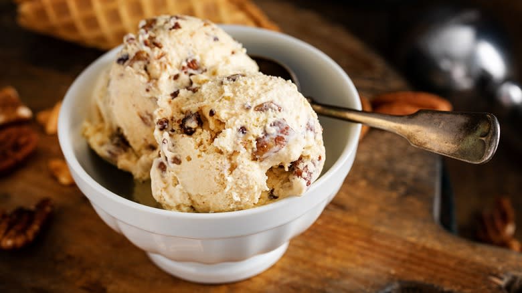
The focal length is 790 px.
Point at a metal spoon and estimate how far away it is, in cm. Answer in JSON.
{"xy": [419, 125], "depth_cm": 31.7}
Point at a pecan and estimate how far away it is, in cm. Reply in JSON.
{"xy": [409, 103], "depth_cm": 41.6}
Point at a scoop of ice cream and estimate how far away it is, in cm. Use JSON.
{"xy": [235, 145], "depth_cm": 29.8}
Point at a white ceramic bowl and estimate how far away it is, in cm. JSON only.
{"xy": [232, 229], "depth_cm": 29.8}
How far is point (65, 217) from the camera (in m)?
0.38
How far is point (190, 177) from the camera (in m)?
0.30
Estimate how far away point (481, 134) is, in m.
0.30
